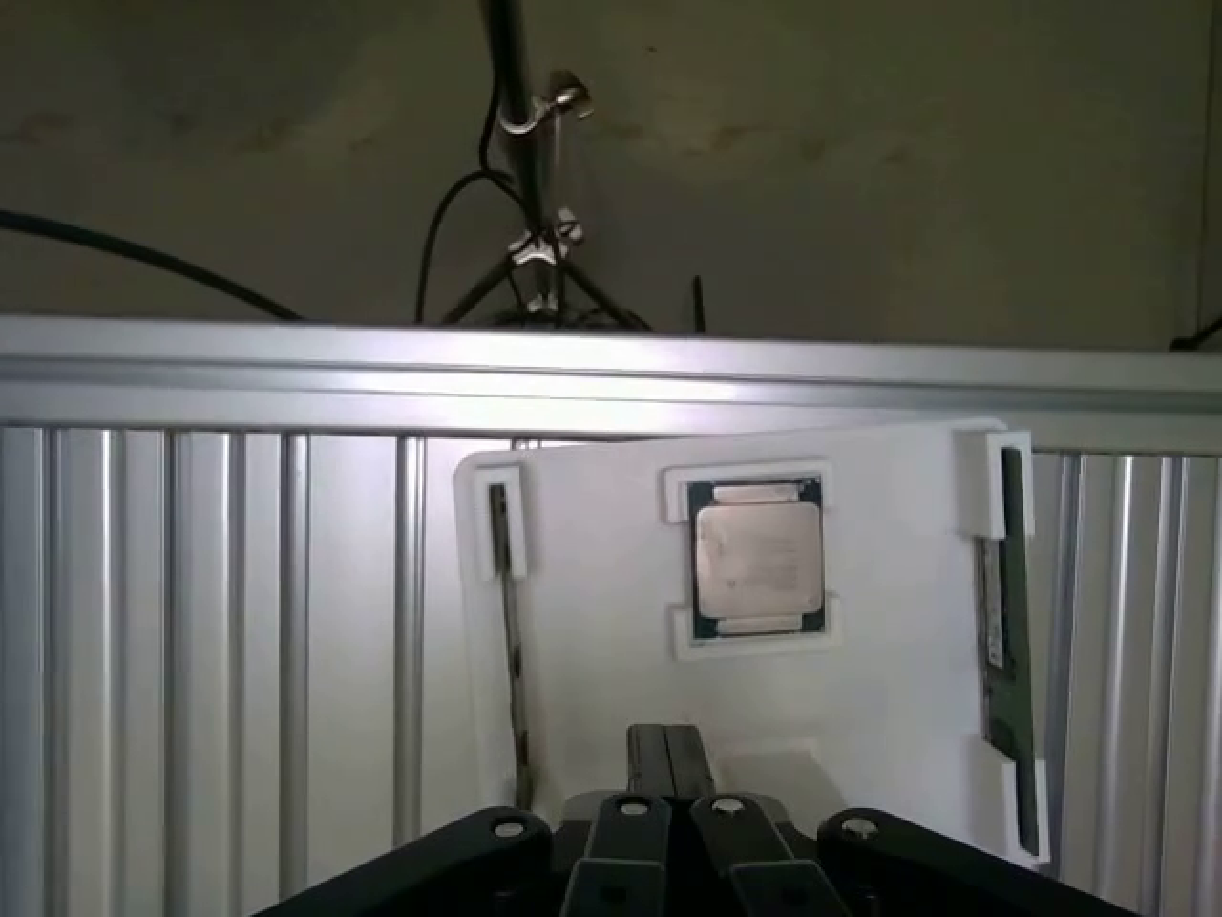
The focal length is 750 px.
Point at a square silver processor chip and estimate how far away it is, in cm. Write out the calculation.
Pixel: (757, 533)
Edge pixels: (757, 486), (761, 631)
Apparent size = √((761 - 757)² + (631 - 486)²) = 145 px
Actual size ≈ 4.8 cm
Depth = focal length × actual size / apparent size = 750 × 4.8 / 145 = 24.8 cm
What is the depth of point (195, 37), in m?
1.07
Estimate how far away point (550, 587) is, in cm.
25.5
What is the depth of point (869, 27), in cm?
114.4
